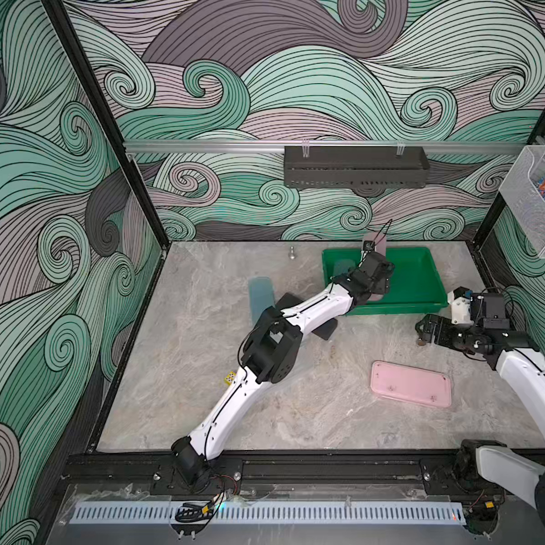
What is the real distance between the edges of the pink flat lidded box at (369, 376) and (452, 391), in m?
0.213
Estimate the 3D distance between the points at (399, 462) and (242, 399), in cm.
42.5
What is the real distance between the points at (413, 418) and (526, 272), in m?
0.579
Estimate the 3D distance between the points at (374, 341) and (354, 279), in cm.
27.4
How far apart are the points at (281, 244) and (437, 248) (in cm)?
58.0
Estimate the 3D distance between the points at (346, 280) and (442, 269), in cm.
53.6
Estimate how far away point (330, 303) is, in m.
0.711
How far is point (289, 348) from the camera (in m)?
0.609
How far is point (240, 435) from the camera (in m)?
0.813
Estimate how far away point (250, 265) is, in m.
1.167
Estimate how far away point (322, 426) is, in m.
0.824
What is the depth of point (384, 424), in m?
0.830
